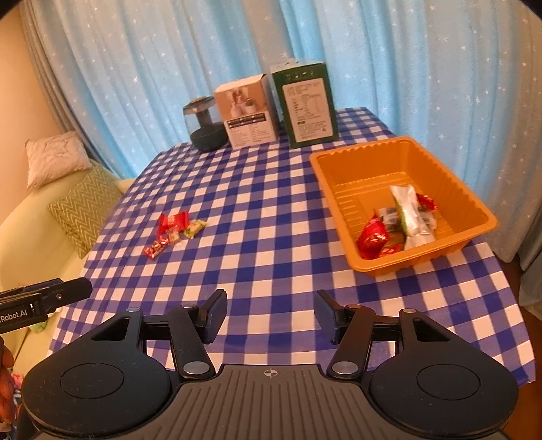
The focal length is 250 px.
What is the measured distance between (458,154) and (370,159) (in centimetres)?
60.6

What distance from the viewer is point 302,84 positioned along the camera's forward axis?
489 millimetres

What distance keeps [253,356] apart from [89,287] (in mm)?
193

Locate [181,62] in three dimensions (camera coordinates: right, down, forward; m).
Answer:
(-0.352, -0.684, 0.797)

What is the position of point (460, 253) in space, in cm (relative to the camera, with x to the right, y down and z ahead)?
(26.5, 2.6, 28.2)

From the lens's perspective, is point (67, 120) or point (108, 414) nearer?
point (108, 414)

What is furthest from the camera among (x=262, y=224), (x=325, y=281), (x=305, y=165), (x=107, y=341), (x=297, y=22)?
(x=297, y=22)

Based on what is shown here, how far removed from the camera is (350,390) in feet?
0.160

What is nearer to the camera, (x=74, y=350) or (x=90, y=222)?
(x=74, y=350)

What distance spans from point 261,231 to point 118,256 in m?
0.322

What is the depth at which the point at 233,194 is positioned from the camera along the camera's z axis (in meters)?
0.519

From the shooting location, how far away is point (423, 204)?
317mm

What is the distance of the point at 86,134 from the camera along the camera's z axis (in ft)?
3.865

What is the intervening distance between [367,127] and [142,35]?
96.8cm

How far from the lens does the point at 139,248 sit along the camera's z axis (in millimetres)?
477

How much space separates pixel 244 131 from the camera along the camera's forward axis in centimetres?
65.6

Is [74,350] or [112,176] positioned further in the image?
[112,176]

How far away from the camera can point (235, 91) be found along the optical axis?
1.897 ft

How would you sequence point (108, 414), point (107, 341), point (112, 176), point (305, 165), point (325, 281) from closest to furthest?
point (108, 414)
point (107, 341)
point (325, 281)
point (305, 165)
point (112, 176)

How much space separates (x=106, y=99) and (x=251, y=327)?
139.2 cm

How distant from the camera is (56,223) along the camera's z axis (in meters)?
1.016

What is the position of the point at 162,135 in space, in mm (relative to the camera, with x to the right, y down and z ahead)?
(-528, -484, 1100)

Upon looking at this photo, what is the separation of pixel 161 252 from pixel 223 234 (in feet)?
0.421
